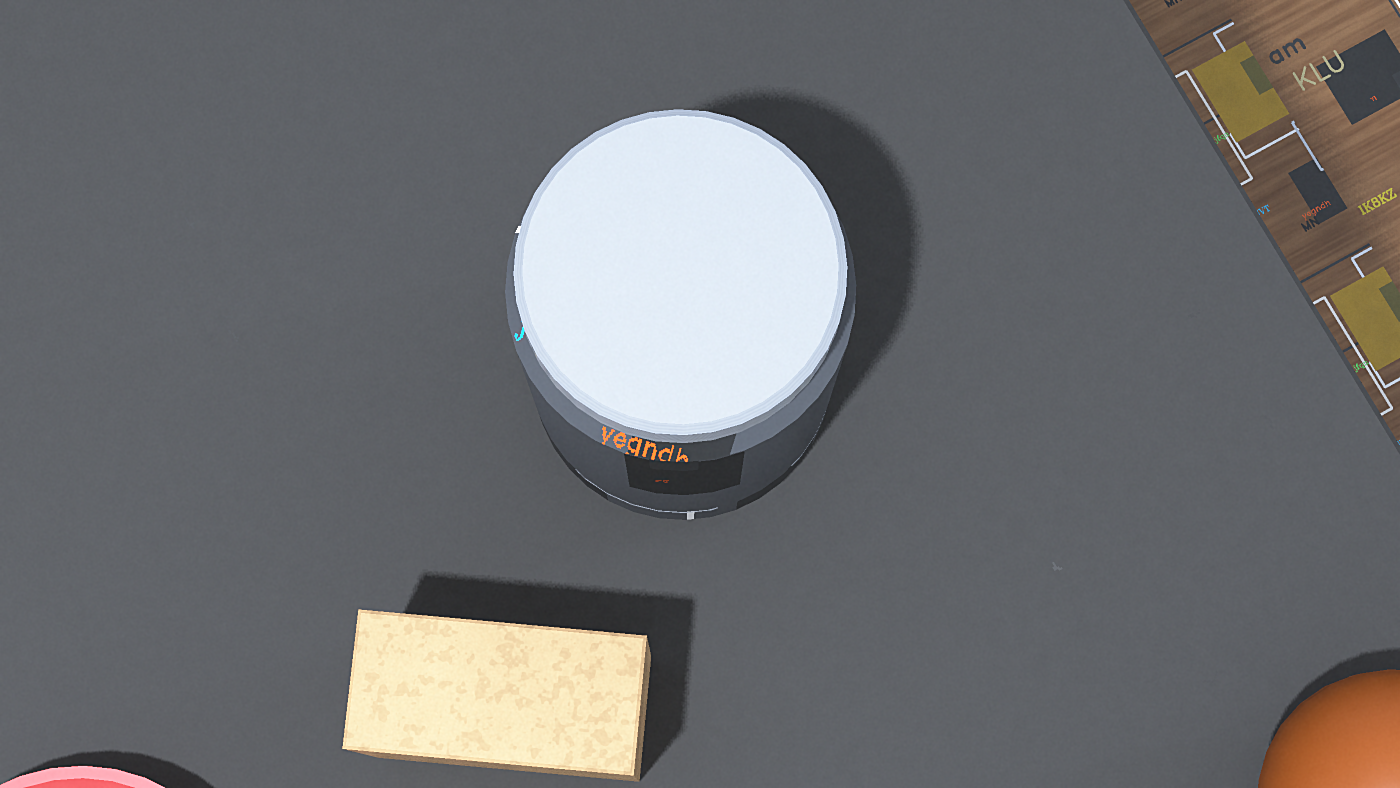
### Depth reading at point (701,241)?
533 millimeters

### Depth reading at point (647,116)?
538 millimeters

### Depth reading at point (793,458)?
620 millimeters

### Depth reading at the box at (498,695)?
573 millimeters

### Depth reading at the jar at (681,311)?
530 millimeters

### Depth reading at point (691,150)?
536 millimeters

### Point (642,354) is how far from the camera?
528 millimeters

